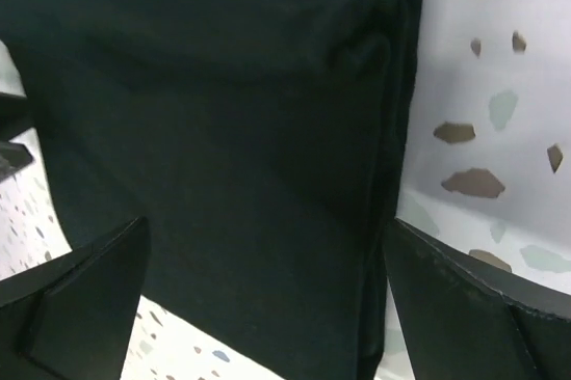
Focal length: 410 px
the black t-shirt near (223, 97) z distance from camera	171 mm
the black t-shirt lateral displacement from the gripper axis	18 mm to the left
